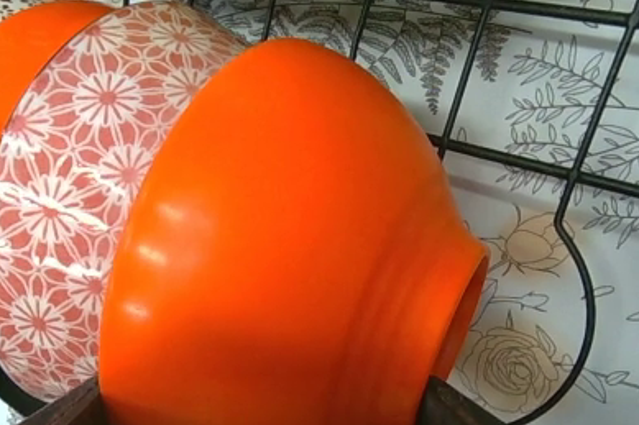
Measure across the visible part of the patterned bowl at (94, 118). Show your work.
Physical span ≈ 9.4 cm
Opposite edges: (0, 362), (164, 2)
Apparent span = √((164 - 0)² + (362 - 2)²) = 396 px
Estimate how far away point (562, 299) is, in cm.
18.4
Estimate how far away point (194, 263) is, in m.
0.11
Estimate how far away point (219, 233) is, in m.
0.11
